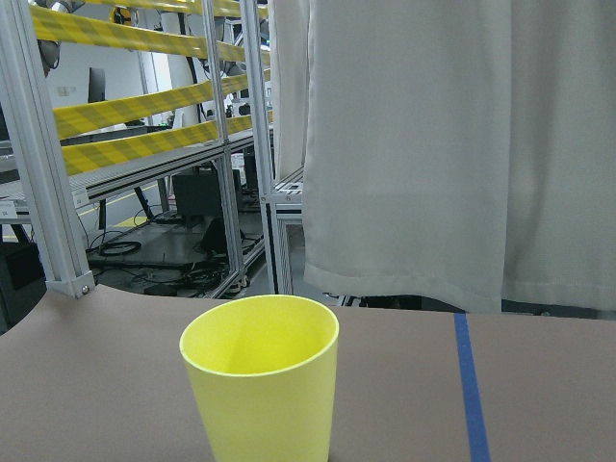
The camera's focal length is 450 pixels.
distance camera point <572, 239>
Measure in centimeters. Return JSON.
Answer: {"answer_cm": 87.3}
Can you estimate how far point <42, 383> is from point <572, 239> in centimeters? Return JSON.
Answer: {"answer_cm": 90.1}
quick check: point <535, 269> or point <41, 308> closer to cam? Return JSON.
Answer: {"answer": "point <41, 308>"}
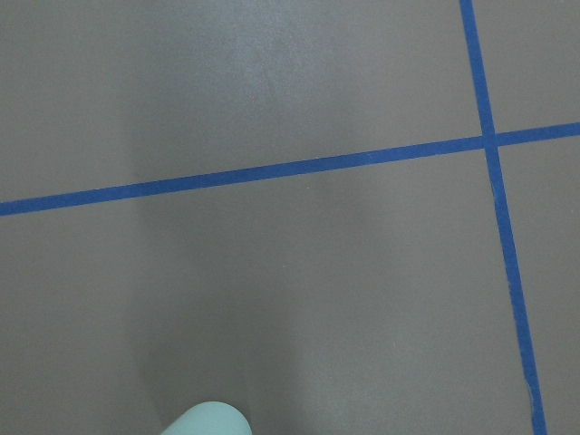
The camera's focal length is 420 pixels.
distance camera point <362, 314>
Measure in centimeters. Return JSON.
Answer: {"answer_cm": 30.7}
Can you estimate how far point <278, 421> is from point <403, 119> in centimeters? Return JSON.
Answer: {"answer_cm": 24.2}
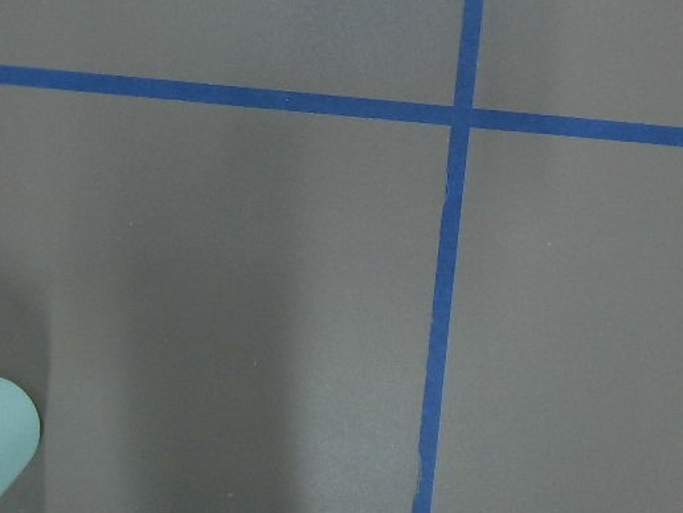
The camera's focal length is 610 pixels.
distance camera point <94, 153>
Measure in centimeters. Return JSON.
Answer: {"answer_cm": 32.2}
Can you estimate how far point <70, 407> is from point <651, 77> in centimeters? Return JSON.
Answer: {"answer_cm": 35.4}
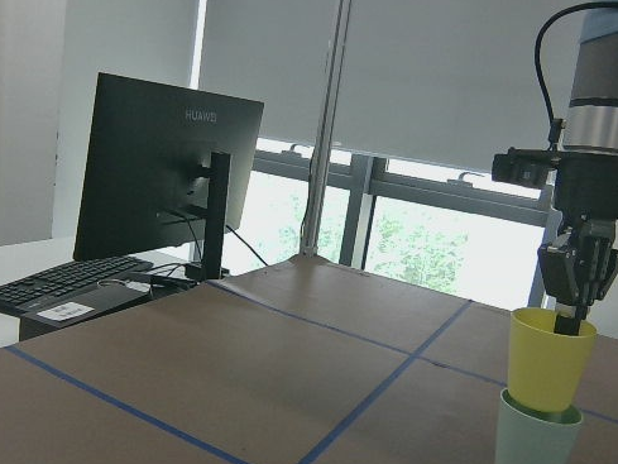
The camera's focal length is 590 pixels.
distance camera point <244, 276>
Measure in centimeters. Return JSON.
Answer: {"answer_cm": 113.5}
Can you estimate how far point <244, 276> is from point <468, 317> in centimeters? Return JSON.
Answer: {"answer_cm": 42.7}
